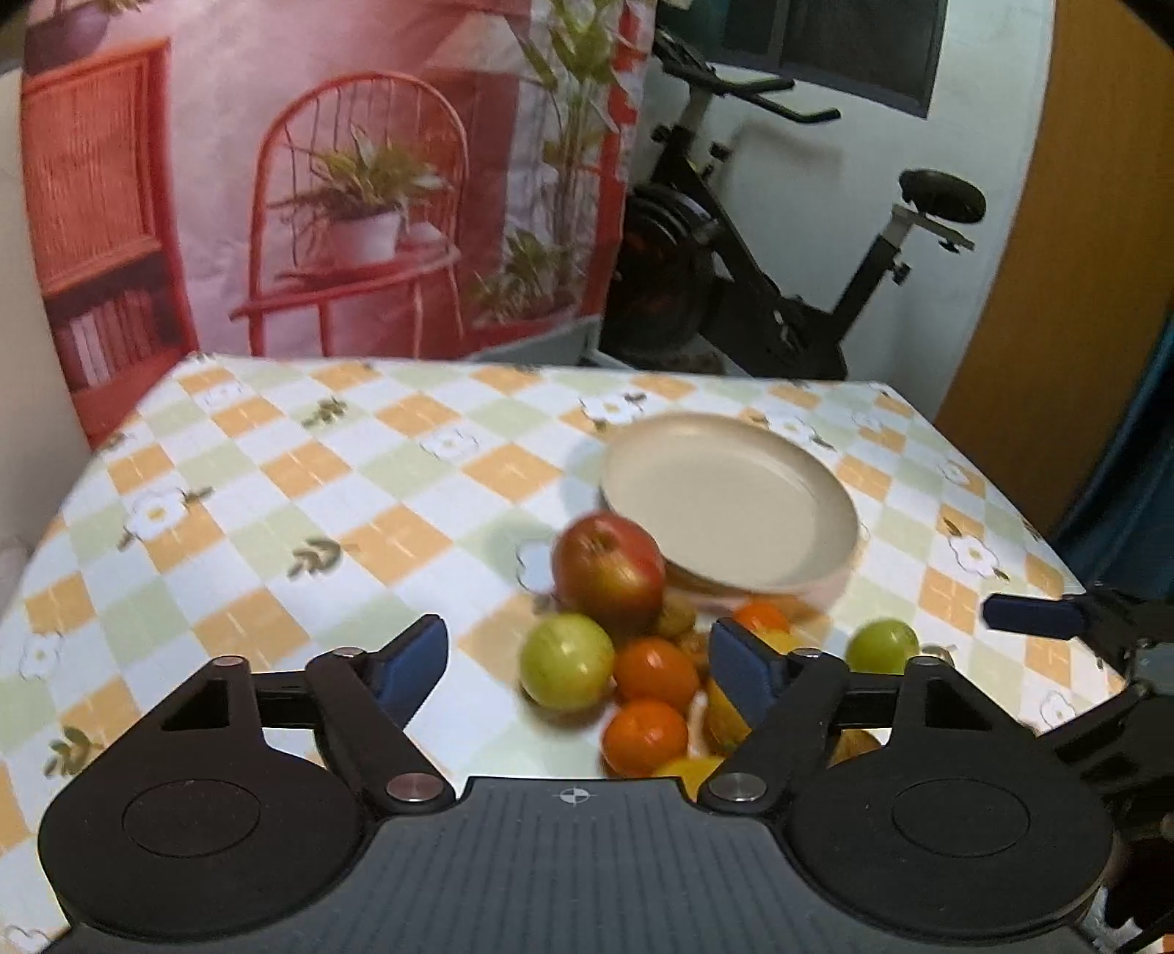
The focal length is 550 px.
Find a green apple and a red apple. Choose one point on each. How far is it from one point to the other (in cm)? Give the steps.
Green apple: at (566, 660), depth ≈ 24.4 cm
Red apple: at (607, 574), depth ≈ 26.9 cm
Offset across the image ≈ 4.2 cm
Depth offset = 26.9 - 24.4 = 2.5 cm
Total distance = sqrt(offset across the image^2 + depth offset^2) = sqrt(4.2^2 + 2.5^2) = 4.9 cm
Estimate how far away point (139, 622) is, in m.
0.247
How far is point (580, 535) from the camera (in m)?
0.282
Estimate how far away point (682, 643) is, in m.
0.280
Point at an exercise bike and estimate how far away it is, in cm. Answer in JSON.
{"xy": [740, 251], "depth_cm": 120.4}
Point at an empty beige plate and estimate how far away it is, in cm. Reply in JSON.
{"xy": [727, 500], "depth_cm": 40.1}
